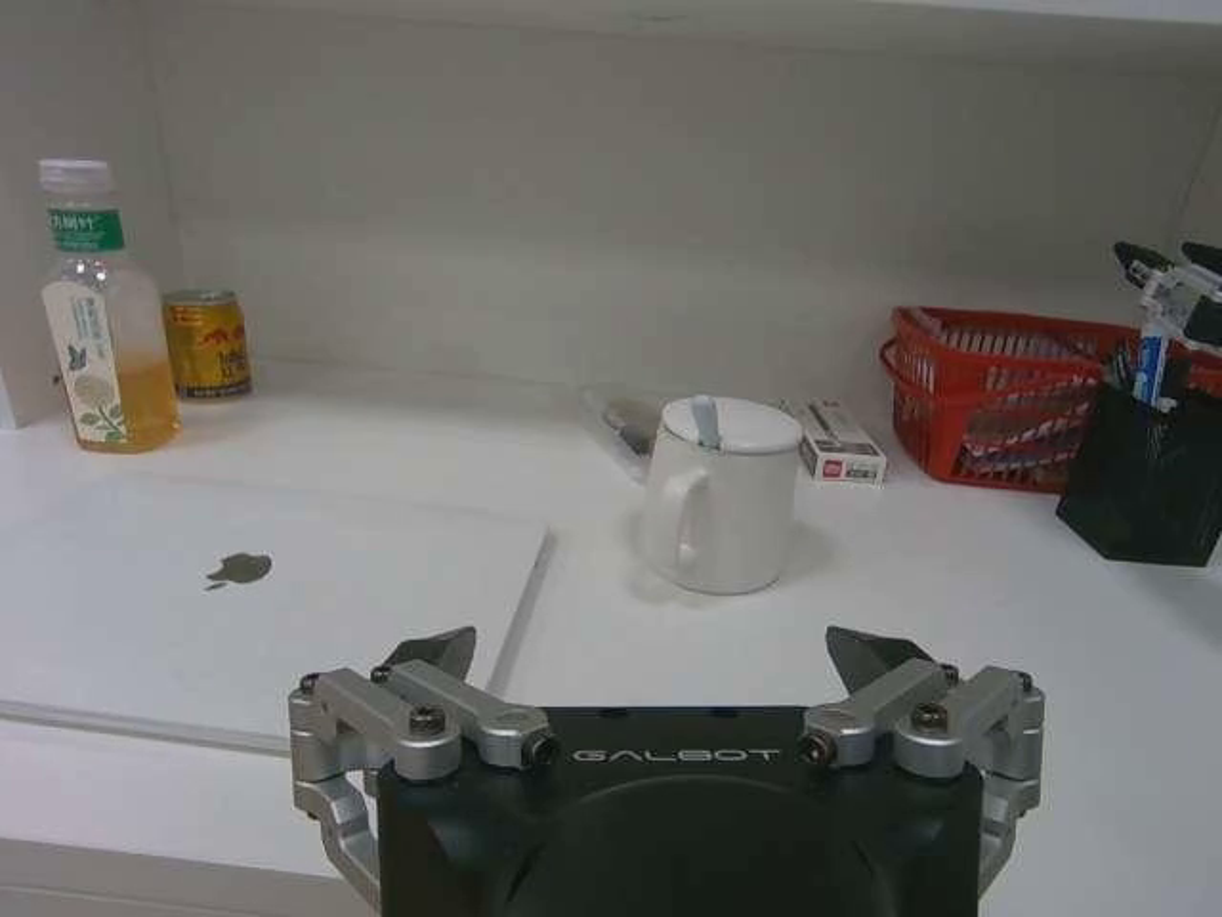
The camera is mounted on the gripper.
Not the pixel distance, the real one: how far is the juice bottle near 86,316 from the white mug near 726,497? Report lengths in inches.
Somewhere around 18.0 in.
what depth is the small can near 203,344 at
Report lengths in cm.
I'd say 64.5 cm.
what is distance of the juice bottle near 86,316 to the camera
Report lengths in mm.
I'd estimate 517 mm.
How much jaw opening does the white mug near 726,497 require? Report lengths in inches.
3.5 in wide.
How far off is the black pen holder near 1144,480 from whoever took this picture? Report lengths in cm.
Approximately 50.5 cm.
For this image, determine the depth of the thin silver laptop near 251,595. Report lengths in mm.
Around 393 mm.
